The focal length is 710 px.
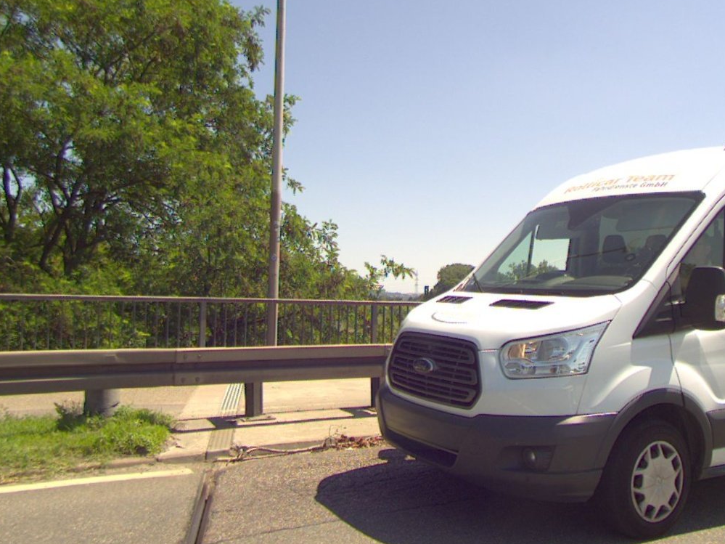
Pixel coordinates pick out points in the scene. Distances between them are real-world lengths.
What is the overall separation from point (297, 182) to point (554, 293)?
10.8 metres

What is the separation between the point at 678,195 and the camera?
500cm

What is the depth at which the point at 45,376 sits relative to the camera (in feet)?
17.8

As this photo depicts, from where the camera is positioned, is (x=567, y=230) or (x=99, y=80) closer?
(x=567, y=230)

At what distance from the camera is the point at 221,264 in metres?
9.72

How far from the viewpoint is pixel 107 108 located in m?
11.7

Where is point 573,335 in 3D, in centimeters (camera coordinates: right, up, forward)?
(129, -37, 436)

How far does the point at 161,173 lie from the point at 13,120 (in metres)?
2.94

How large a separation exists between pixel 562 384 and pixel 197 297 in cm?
713

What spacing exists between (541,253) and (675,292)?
177 centimetres

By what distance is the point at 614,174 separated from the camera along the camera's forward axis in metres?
6.33

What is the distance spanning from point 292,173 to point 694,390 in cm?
1168

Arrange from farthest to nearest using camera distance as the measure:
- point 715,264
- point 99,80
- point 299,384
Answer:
point 99,80 → point 299,384 → point 715,264

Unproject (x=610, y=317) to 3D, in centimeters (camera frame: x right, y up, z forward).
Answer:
(148, -26, 425)

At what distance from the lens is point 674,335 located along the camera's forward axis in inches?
166

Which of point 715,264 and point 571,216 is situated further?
point 571,216

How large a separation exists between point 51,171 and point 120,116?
2.32 metres

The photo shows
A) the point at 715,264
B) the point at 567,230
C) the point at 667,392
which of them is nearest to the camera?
the point at 667,392

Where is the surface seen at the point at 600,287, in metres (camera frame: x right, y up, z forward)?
(1.55, -0.10, 4.66)

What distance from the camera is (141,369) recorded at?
578 centimetres

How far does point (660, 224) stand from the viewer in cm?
515

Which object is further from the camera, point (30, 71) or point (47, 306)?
point (30, 71)

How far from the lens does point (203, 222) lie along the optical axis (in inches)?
381
